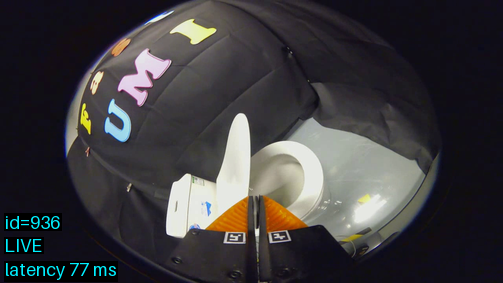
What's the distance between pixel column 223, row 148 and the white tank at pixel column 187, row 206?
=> 61.8 centimeters
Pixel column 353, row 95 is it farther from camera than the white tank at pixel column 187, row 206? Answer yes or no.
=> Yes
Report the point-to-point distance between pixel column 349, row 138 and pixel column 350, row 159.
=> 19.3 centimeters
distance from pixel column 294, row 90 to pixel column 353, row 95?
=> 44.5 centimeters
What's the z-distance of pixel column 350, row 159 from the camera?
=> 63.9 centimeters
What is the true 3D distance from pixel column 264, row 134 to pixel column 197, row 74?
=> 70.2 centimeters
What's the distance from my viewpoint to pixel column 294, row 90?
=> 84.0 centimeters
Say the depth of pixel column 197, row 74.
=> 56.5 centimeters
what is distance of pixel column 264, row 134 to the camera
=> 100.4 centimeters
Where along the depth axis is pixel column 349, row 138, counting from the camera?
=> 72.3 centimeters
